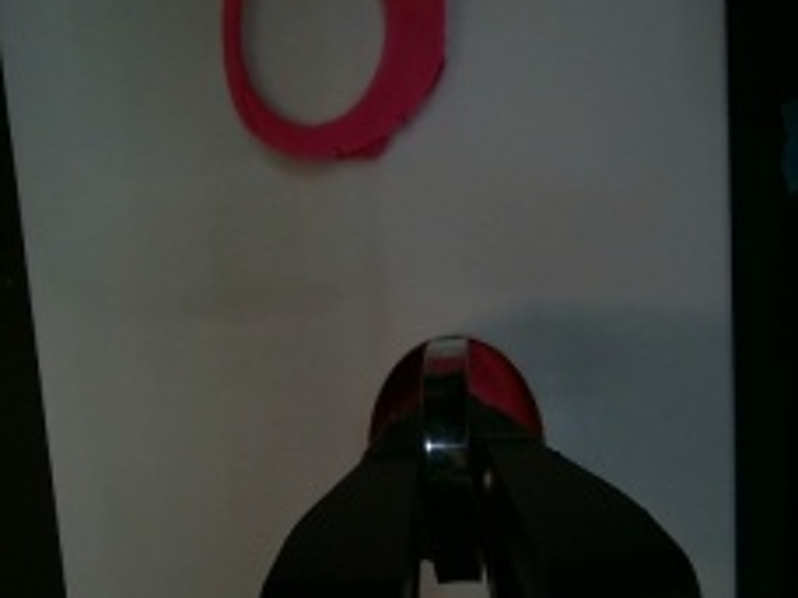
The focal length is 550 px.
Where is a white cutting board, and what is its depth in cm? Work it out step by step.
Location: (218, 319)
Opposite edges: (34, 303), (727, 288)
Span in pixels = sqrt((727 - 34)^2 + (303 - 288)^2) = 693 px
Physical span: about 26.9 cm
Distance = focal length * physical span / span in pixels = 550 * 26.9 / 693 = 21.3 cm
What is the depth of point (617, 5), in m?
0.19
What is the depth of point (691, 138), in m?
0.19
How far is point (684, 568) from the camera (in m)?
0.07
